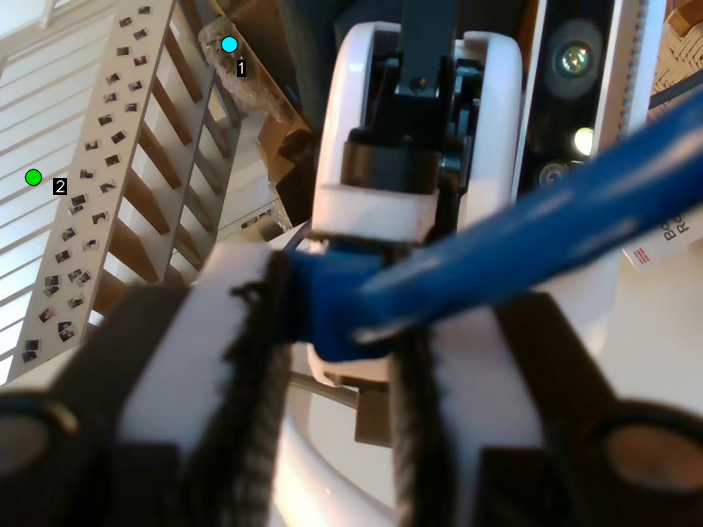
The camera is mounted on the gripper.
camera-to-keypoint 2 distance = 3.52 m
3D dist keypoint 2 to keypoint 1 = 1.28 m
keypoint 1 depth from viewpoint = 3.17 m
